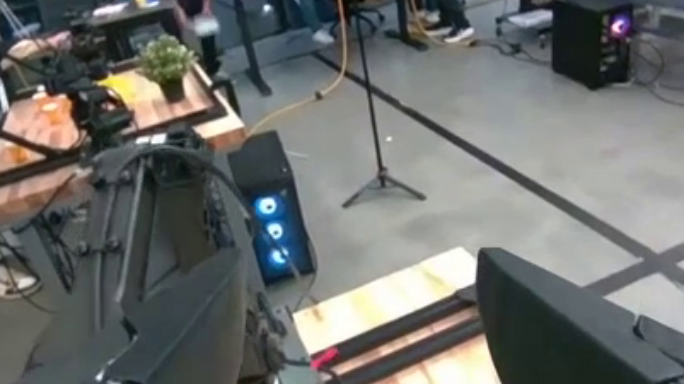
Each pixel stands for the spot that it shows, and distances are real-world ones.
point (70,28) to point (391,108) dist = 2.0m
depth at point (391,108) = 3.7m
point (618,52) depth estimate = 3.3m
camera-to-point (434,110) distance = 3.6m
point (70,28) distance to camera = 2.4m
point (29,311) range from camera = 2.4m
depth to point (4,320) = 2.3m
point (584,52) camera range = 3.4m
